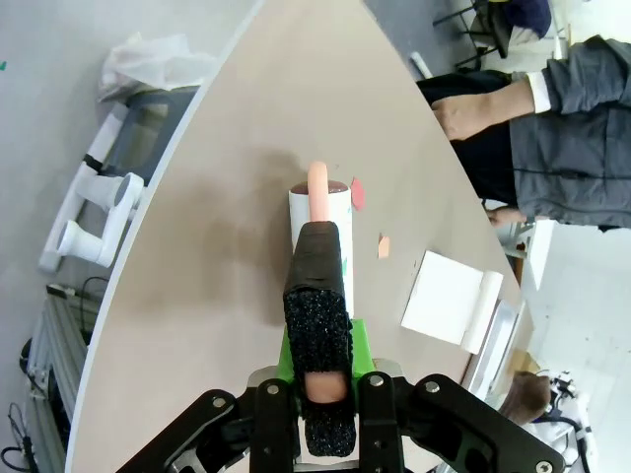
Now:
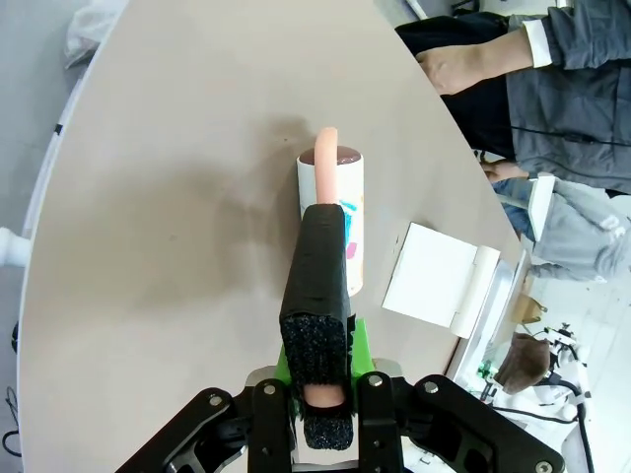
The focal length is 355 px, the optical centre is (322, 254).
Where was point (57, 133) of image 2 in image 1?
[86, 162]
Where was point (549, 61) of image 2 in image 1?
[548, 106]
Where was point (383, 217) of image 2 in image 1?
[403, 240]
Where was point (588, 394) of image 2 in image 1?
[588, 429]
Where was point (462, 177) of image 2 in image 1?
[470, 214]
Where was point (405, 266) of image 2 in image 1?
[421, 288]
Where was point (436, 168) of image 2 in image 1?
[447, 203]
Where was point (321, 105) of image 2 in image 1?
[359, 137]
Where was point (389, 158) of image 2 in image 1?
[410, 188]
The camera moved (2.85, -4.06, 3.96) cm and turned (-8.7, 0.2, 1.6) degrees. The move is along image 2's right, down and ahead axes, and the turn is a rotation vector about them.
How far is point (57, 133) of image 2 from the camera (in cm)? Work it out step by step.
Match in image 1: (86, 162)
Lens distortion: too large to triangulate
Depth by eye ≈ 64.8 cm
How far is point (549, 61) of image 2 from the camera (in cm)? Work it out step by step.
Match in image 1: (548, 106)
Lens distortion: too large to triangulate
Depth by eye ≈ 43.8 cm
